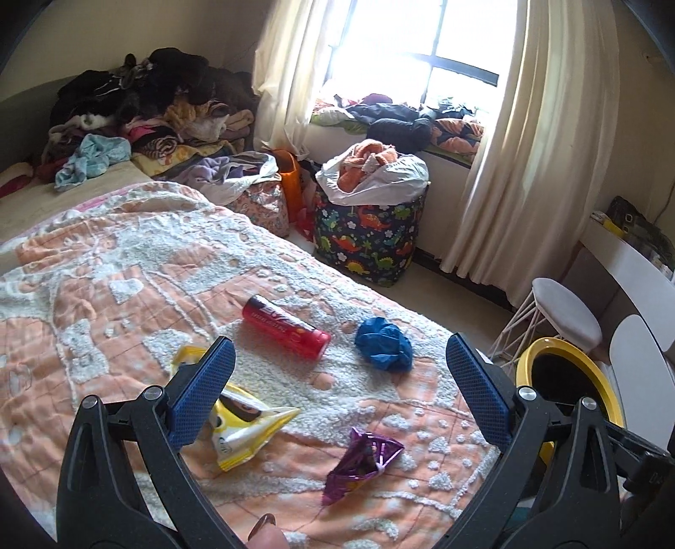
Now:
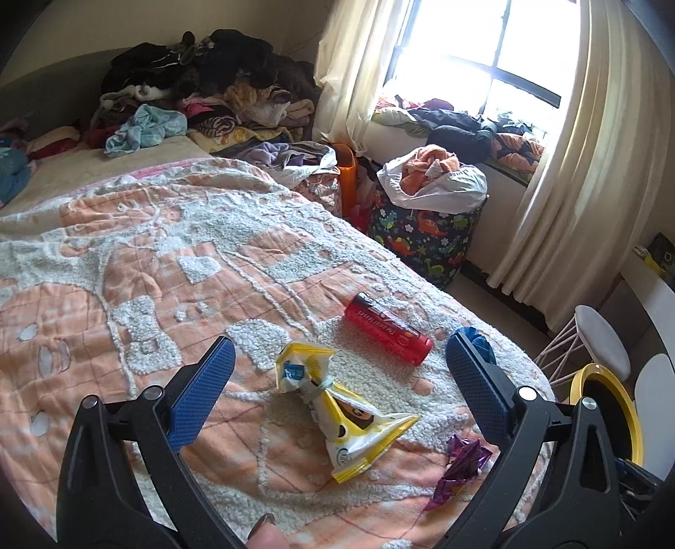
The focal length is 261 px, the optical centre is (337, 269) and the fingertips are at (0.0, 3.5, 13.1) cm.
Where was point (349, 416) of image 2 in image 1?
[236, 410]
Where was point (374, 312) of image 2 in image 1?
[266, 312]
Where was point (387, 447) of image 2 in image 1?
[267, 439]
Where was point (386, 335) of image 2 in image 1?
[279, 333]
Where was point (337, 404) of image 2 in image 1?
[221, 399]
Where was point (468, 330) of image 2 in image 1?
[375, 320]
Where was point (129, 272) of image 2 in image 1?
[72, 300]
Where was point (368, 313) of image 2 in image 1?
[260, 314]
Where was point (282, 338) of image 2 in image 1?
[187, 344]
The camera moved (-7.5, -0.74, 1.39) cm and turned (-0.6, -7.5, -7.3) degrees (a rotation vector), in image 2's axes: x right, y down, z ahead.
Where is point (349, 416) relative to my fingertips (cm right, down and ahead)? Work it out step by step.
In image 1: (236, 410)
Lens distortion: too large to triangulate
Estimated depth ≈ 15.8 cm
Right of the camera ≈ 0.9 cm
Down from the camera ≈ 10.1 cm
From the fingertips = (right, down, depth) - fingertips = (0.9, 10.1, 15.8) - (0.0, 3.5, 13.1) = (0.9, 6.6, 2.7) cm
Between the fingers? no
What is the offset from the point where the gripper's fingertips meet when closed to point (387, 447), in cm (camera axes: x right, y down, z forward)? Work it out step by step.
In image 1: (267, 439)
Lens distortion: too large to triangulate
Estimated depth ≈ 13.9 cm
Right of the camera ≈ 3.3 cm
Down from the camera ≈ 11.7 cm
From the fingertips = (right, down, depth) - fingertips = (3.3, 11.7, 13.9) - (0.0, 3.5, 13.1) = (3.3, 8.2, 0.8) cm
Between the fingers? no
